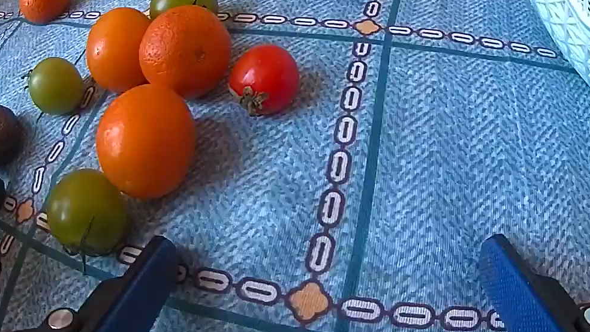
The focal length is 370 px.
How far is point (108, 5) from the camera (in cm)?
20.1
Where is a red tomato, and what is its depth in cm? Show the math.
Position in the image: (265, 80)
Endpoints: (245, 51), (286, 107)
Apparent span = √((286 - 245)² + (107 - 51)²) = 69 px
True span ≈ 2.7 cm
Distance from the camera = focal length · true span / apparent span = 370 · 2.7 / 69 = 14.5 cm
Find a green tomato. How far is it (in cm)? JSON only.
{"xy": [85, 213], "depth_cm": 9.9}
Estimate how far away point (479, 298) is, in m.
0.101
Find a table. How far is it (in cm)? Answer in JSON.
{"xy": [449, 164], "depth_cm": 13.1}
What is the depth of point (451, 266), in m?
0.107
